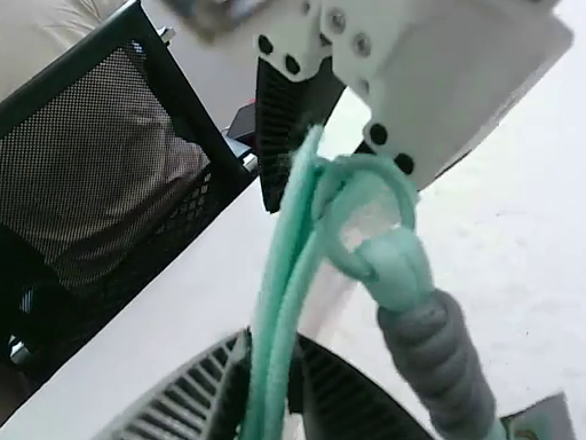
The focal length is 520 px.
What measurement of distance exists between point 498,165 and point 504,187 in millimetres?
29

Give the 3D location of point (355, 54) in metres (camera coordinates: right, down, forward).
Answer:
(0.017, -0.044, 0.139)

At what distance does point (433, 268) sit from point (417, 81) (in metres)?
0.278

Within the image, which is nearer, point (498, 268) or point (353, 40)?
point (353, 40)

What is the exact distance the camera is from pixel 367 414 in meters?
0.099

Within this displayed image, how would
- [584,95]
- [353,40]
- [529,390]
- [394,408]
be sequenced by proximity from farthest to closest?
1. [584,95]
2. [529,390]
3. [353,40]
4. [394,408]

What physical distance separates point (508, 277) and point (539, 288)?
2.3 cm

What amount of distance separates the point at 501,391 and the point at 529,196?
0.156 m

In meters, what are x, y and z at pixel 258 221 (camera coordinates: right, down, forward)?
(-0.041, 0.002, 0.610)

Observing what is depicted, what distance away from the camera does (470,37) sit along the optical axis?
123mm

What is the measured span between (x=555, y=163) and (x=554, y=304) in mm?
128

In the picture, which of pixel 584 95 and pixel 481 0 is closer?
pixel 481 0

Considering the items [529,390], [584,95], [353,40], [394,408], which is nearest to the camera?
[394,408]

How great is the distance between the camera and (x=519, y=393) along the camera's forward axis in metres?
0.291

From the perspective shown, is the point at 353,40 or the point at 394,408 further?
the point at 353,40

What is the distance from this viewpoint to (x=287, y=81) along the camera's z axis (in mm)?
186

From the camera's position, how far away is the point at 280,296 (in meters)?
0.117

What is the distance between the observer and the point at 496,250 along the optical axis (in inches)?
14.56

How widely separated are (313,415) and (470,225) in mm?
329

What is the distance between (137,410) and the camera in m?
0.095

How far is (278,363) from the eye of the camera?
4.43 inches

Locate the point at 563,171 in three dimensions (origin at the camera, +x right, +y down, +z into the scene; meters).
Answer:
(0.199, -0.036, 0.384)

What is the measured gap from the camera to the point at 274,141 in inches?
8.32
